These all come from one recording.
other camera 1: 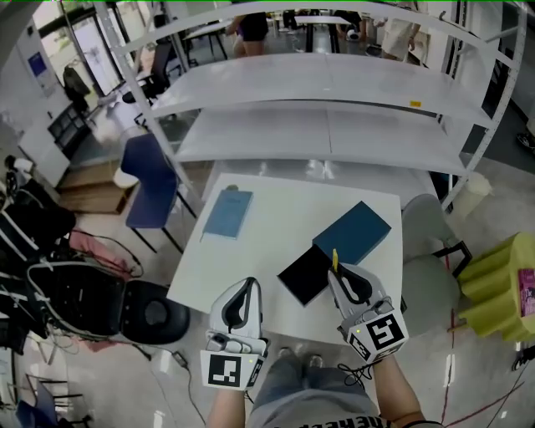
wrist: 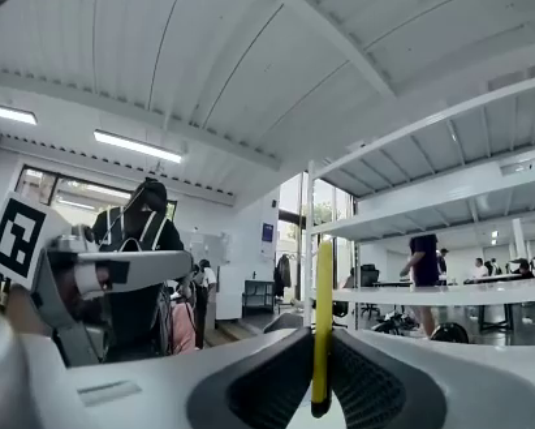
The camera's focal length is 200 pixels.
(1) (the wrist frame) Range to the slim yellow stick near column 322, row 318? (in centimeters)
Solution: That's 10 centimetres.
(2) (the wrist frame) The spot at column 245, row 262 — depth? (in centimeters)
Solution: The depth is 430 centimetres.
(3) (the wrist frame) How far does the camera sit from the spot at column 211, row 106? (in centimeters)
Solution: Roughly 217 centimetres from the viewpoint.
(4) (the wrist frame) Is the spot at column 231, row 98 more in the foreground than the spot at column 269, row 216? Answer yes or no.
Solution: yes
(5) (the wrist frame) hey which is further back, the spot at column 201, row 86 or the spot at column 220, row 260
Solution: That would be the spot at column 220, row 260.
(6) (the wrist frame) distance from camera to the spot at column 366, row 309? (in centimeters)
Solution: 317 centimetres or so.
